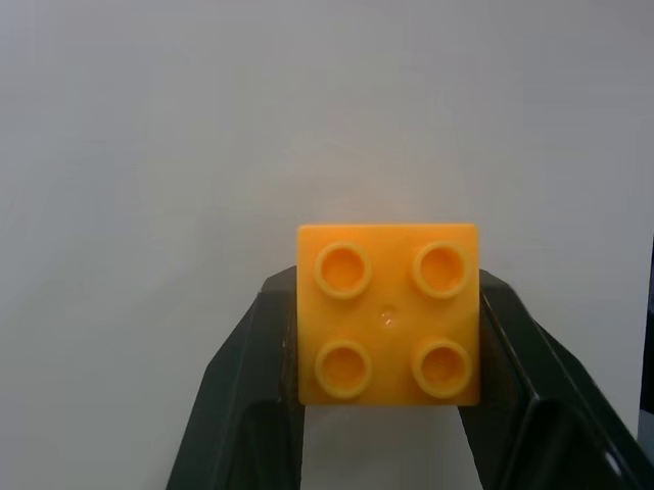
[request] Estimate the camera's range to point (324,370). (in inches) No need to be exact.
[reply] 3
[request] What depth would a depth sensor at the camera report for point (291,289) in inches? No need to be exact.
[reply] 3
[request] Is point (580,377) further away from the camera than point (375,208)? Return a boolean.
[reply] false
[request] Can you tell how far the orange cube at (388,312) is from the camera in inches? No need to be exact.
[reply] 3
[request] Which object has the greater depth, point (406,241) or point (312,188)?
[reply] point (312,188)
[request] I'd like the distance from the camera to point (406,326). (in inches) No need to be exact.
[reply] 3
